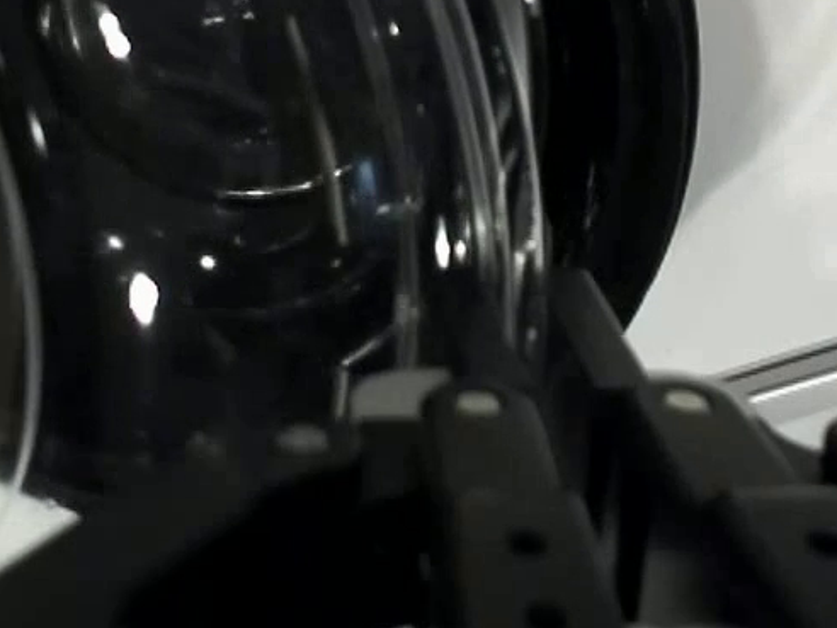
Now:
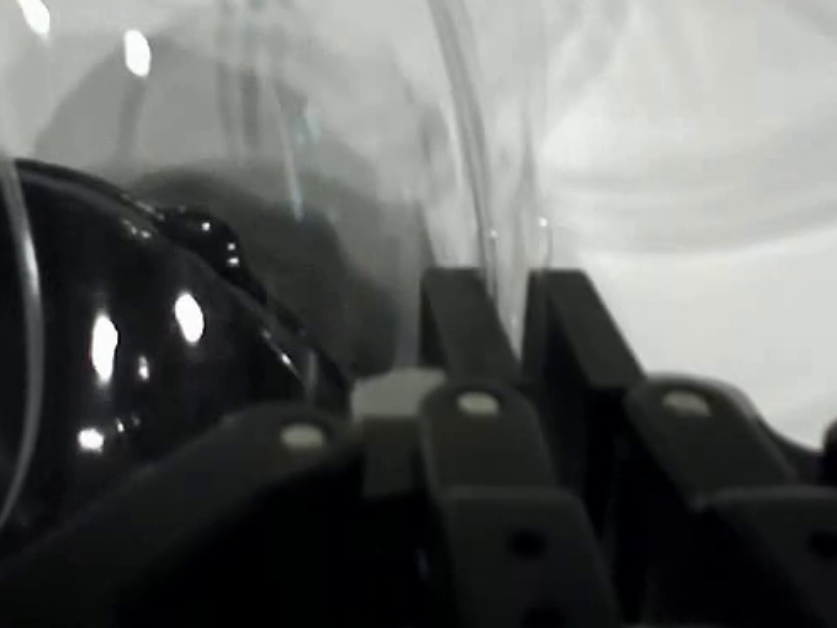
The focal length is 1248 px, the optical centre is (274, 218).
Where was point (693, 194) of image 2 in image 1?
out of view
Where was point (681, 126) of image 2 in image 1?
out of view
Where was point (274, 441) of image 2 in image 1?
on the gripper
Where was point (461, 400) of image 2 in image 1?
on the gripper
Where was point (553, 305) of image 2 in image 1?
on the gripper
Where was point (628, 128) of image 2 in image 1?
out of view
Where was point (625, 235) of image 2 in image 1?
out of view
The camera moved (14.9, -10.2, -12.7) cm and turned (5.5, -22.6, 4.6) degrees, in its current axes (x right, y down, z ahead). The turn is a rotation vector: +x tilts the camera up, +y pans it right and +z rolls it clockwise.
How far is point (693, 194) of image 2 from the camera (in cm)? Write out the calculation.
In image 1: out of view, so can't triangulate
Estimated depth ≈ 36.2 cm
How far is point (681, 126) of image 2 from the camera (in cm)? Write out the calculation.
In image 1: out of view, so can't triangulate
Estimated depth ≈ 35.6 cm
